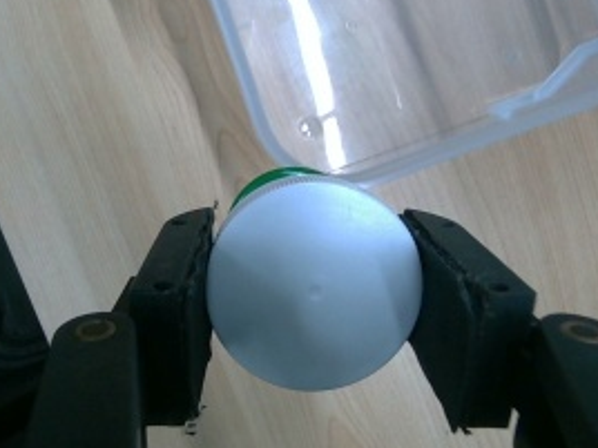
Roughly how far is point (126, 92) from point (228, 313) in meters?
0.210

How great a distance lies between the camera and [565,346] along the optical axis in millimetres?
66

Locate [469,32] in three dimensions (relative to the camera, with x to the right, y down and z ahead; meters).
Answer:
(0.094, -0.107, 0.273)

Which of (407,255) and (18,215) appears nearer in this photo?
(407,255)

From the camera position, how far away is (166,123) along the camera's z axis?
0.260m

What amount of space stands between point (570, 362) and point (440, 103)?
232mm

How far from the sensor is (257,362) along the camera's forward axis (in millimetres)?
85

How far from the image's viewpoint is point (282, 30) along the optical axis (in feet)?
0.860

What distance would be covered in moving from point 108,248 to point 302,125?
127 millimetres

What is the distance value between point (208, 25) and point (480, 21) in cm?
15.0

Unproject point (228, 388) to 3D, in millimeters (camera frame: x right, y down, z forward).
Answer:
(-40, 93, 273)

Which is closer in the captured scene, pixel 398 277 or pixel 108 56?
pixel 398 277

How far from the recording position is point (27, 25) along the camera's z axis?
0.249 meters

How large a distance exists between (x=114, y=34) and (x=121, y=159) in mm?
68

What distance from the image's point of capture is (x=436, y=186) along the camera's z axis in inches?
10.93

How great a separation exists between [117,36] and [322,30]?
11.2 centimetres

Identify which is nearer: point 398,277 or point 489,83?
point 398,277

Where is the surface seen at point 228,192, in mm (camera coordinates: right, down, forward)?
(-39, -17, 266)

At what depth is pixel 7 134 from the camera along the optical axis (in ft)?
0.826

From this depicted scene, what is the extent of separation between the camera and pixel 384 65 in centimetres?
27.0

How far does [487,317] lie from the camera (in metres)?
0.071
